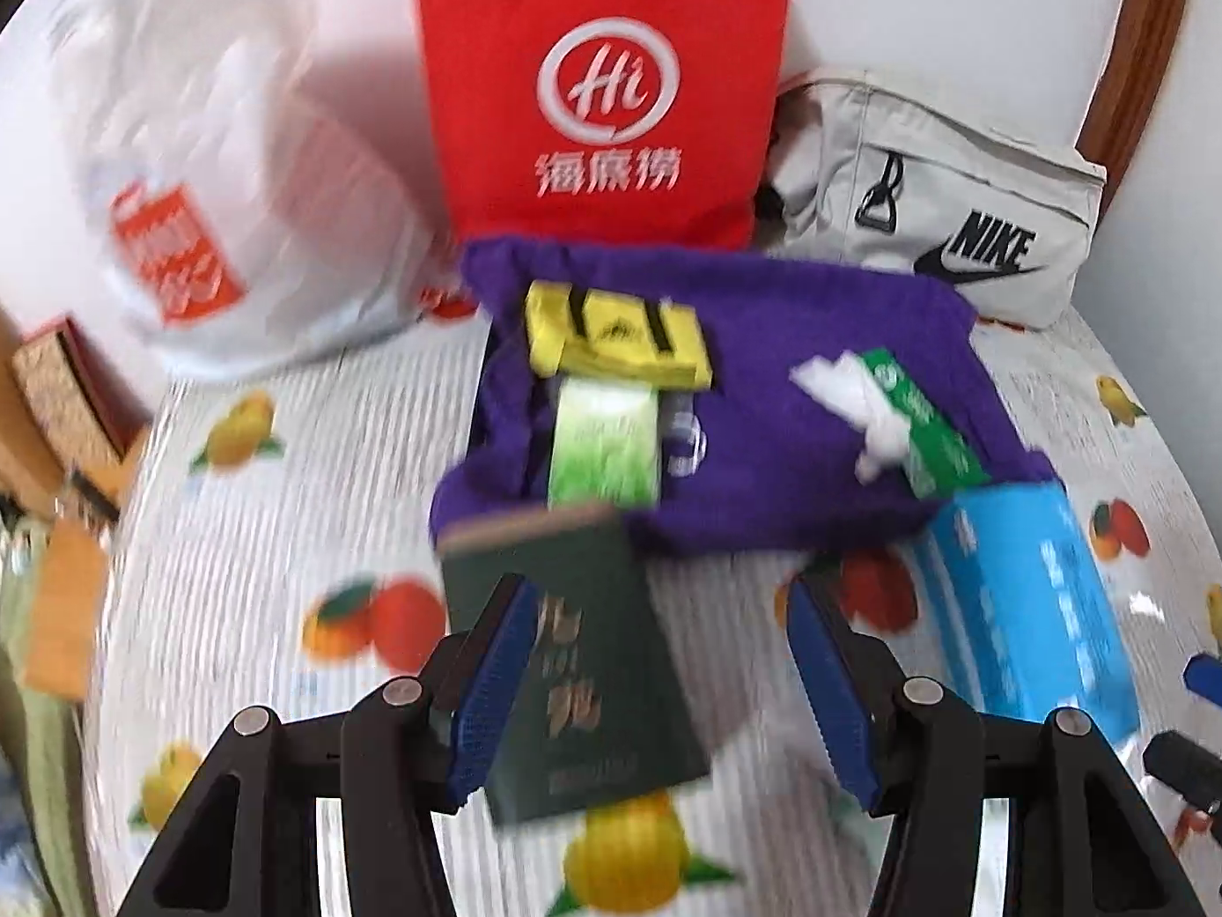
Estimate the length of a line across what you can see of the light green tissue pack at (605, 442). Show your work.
Actual size: about 5.3 cm
Endpoints: (553, 440), (659, 446)
Size in pixels = sqrt((659 - 553)^2 + (446 - 440)^2) = 106 px
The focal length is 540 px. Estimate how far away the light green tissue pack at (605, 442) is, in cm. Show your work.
Distance from the camera = focal length * actual size / size in pixels = 540 * 5.3 / 106 = 27.0 cm
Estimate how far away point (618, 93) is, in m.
0.284
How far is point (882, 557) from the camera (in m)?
0.281
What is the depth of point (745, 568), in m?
0.272
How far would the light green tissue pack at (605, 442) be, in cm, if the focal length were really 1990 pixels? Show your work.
Distance from the camera = focal length * actual size / size in pixels = 1990 * 5.3 / 106 = 99.5 cm
